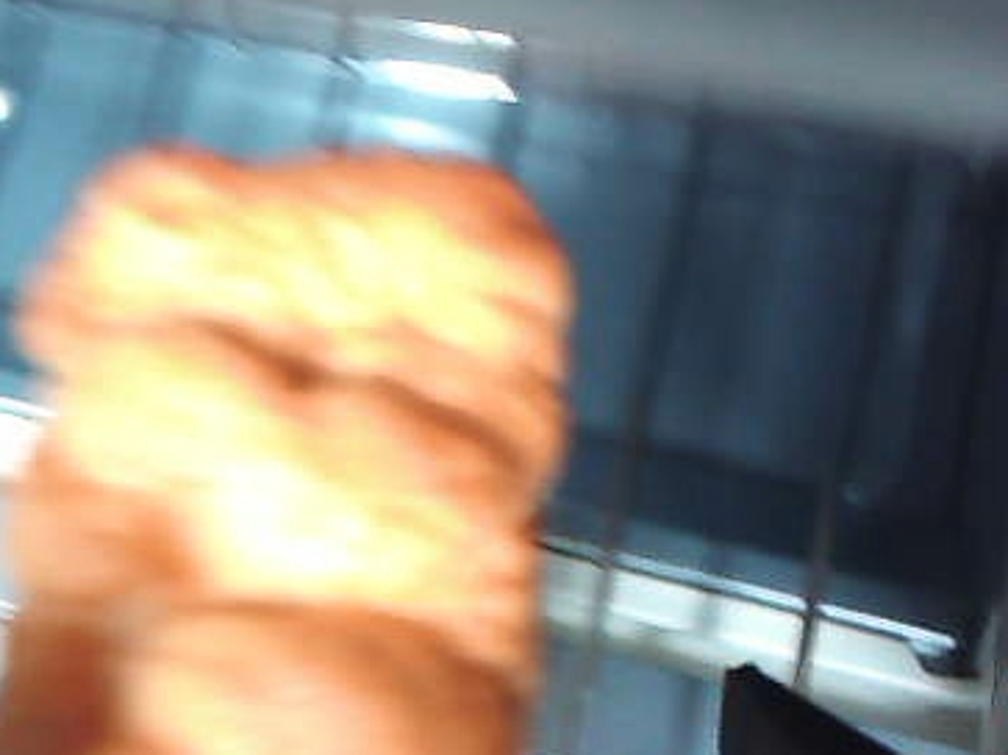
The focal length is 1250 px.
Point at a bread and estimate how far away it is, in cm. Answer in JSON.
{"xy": [251, 750], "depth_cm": 10.8}
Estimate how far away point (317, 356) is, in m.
0.119
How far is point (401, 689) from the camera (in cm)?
11.0
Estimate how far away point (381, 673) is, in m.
0.110
